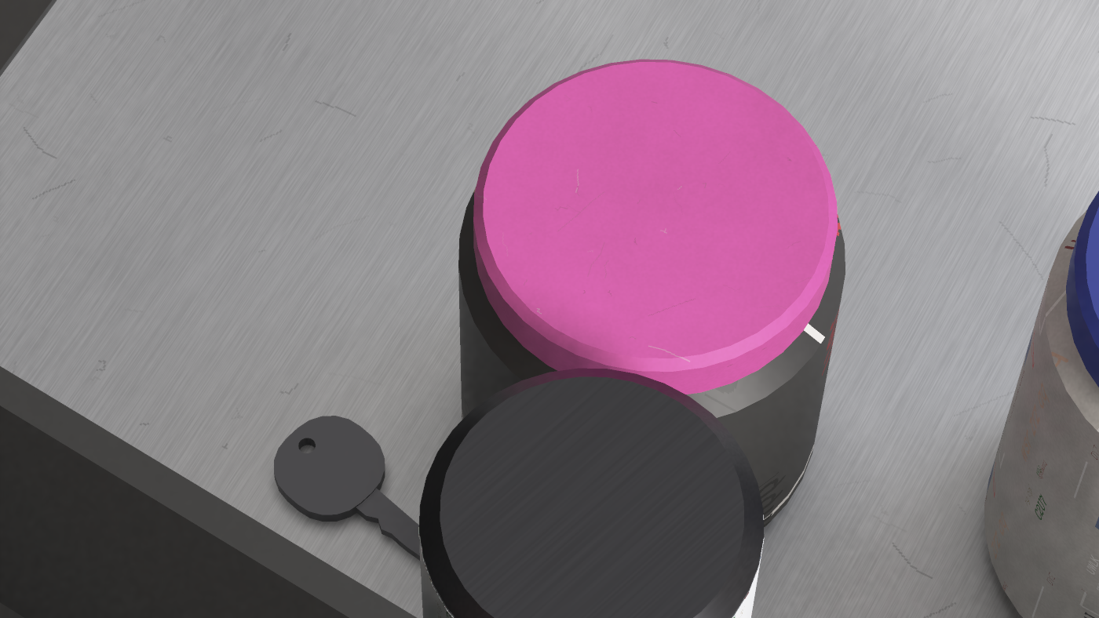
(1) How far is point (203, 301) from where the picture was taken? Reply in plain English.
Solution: About 784mm from the camera.
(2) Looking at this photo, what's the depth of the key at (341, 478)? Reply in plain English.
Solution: Looks like 757mm.
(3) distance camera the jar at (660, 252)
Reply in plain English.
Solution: About 679mm.
